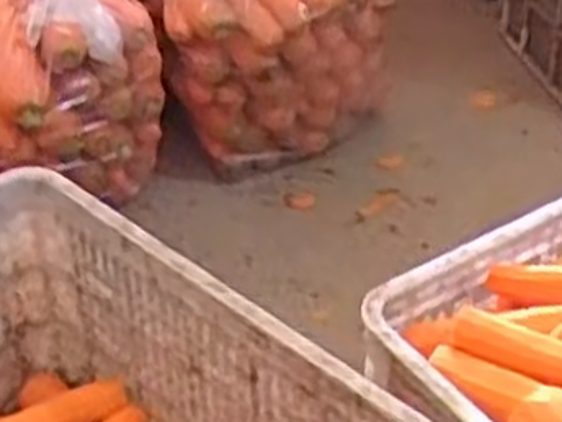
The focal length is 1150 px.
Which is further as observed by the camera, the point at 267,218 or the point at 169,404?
the point at 267,218

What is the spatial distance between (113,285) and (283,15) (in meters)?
0.49

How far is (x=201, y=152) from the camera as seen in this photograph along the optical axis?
157.4 cm

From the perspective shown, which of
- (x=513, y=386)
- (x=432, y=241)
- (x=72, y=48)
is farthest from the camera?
(x=432, y=241)

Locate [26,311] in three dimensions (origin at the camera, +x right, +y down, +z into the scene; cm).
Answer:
(-25.0, 9.9, 112.8)

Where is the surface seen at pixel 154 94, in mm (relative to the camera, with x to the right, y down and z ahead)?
(-157, -144, 1419)

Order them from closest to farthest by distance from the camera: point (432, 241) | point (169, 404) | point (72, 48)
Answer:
point (169, 404) < point (72, 48) < point (432, 241)

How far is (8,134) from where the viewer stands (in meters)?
1.31

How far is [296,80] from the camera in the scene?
4.739 ft

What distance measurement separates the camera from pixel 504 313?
0.92 m

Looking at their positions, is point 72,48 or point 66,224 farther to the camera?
point 72,48

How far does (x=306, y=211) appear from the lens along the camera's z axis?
148.3cm

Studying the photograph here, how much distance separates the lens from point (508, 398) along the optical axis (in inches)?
32.38

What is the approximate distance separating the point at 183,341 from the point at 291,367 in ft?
0.49

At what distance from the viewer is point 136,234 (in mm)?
986

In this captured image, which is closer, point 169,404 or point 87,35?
point 169,404

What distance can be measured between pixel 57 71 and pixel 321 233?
0.38 meters

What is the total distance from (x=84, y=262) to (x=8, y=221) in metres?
0.08

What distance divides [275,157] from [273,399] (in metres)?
0.65

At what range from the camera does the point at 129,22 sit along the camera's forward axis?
1.36 meters

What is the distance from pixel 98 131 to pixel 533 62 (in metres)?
0.77

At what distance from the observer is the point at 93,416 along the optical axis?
1.09 meters

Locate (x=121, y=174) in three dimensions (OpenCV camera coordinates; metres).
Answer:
(-0.199, -0.046, 1.430)
